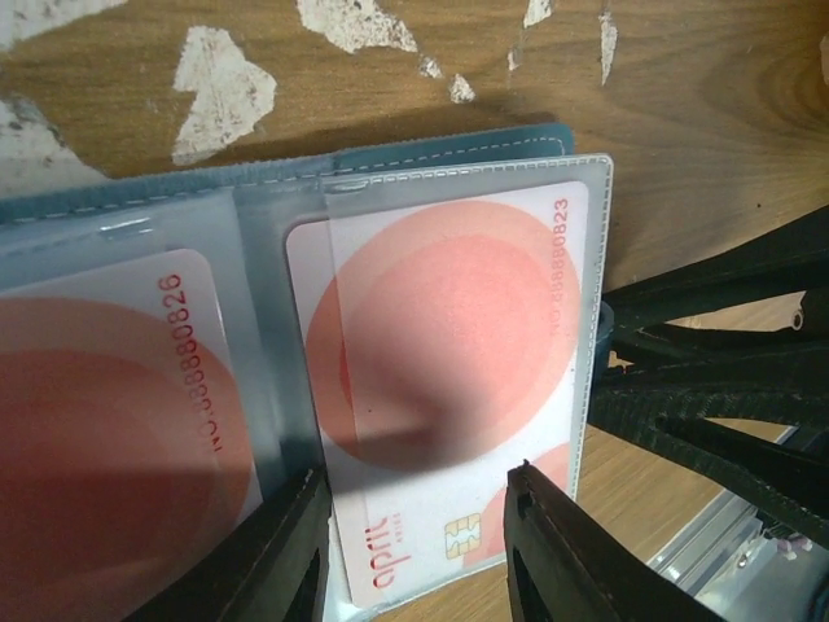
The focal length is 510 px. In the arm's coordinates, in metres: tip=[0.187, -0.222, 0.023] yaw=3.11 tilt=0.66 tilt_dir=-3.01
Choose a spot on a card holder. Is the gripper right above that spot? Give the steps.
Card holder: pixel (188, 255)
Where the gripper would land: (405, 488)
Error right in the image ≈ -0.031 m
Error up in the image ≈ 0.050 m
Image right, in the arm's axes = (cos(yaw), sin(yaw)) = (cos(3.11), sin(3.11)) = (-1.000, 0.032)
Image up, in the arm's axes = (-sin(yaw), cos(yaw)) = (-0.032, -1.000)
Move = error right × image right + error up × image up = -0.031 × (-1.000, 0.032) + 0.050 × (-0.032, -1.000) = (0.029, -0.051) m
Goal = tip + move = (0.187, -0.222) + (0.029, -0.051) = (0.216, -0.273) m
Distance to move = √(0.029² + (-0.051)²) = 0.059 m
Lined up (within 0.02 m)? 0.059 ≥ 0.02, so no
